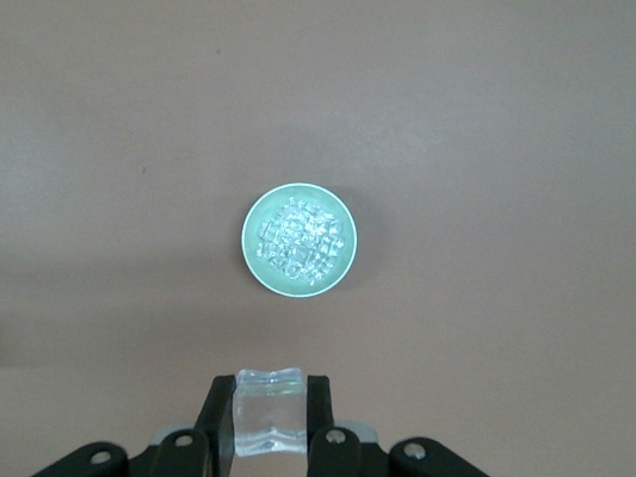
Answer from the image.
* **range offset pixel x=270, y=472 behind pixel x=208, y=469 (cm):** 51.4
* **measured depth of pixel x=226, y=385 (cm):** 14.9
* **distance camera to pixel x=359, y=466 (cm):** 10.7
* **range to pixel x=606, y=178 (cm):** 58.9
* **camera range to pixel x=41, y=146 (cm):** 57.2
* **pixel x=420, y=76 depth value (cm):** 57.2
